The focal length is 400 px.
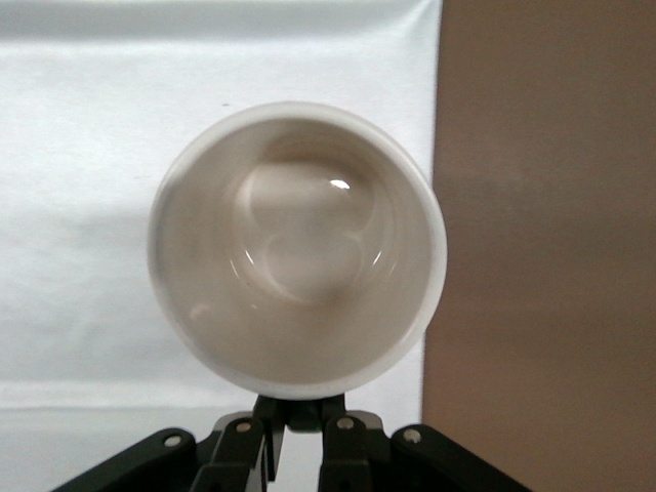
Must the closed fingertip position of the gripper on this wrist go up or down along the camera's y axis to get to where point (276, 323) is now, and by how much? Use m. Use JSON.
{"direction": "up", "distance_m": 0.025}

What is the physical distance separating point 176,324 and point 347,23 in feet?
0.847

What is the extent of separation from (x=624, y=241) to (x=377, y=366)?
270mm

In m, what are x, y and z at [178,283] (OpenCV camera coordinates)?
(-0.055, 0.013, 0.143)

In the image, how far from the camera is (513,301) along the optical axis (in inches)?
12.32

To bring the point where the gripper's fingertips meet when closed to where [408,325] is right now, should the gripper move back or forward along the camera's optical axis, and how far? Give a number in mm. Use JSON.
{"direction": "back", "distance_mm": 18}

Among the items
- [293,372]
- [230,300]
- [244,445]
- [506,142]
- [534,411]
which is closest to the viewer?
[244,445]

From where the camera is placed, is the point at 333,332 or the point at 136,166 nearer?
the point at 333,332

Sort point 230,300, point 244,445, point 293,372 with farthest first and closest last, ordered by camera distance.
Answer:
1. point 230,300
2. point 293,372
3. point 244,445

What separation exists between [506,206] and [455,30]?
0.137 m

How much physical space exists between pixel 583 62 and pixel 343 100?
180 mm

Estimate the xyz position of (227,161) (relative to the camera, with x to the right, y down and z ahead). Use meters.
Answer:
(-0.043, -0.036, 0.164)

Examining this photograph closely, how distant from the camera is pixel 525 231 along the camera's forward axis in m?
0.307

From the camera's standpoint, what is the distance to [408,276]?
16.9 cm

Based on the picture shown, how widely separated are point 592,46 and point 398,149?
21.4 centimetres

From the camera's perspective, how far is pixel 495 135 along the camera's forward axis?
300 mm

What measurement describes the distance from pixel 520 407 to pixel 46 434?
40.2 cm

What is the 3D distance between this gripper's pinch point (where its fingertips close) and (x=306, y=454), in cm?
20.5

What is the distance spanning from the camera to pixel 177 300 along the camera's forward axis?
5.45 inches

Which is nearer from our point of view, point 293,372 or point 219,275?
point 293,372

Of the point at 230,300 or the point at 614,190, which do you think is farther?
the point at 614,190

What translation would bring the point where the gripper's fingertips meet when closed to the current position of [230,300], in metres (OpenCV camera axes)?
(-0.033, -0.037, 0.008)

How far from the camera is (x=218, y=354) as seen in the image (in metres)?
0.139

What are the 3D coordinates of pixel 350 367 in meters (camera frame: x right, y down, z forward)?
(0.007, 0.044, 0.147)

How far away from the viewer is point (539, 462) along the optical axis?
0.327m

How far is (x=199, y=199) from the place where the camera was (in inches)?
6.20

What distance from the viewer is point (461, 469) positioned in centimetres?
9.5
